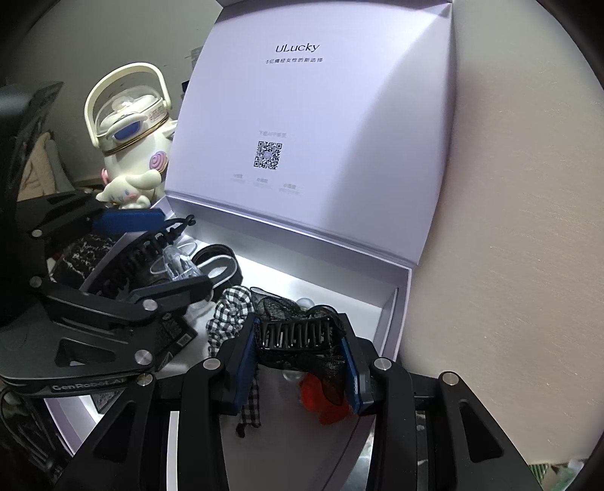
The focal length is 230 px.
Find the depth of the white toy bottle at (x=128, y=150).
15.5 cm
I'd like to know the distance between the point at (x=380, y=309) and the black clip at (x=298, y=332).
9.3 cm
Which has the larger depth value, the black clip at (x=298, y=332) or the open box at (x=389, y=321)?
the open box
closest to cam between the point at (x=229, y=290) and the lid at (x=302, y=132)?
the lid at (x=302, y=132)
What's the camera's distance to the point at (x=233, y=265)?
17.5 cm
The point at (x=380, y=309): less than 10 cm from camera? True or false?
false
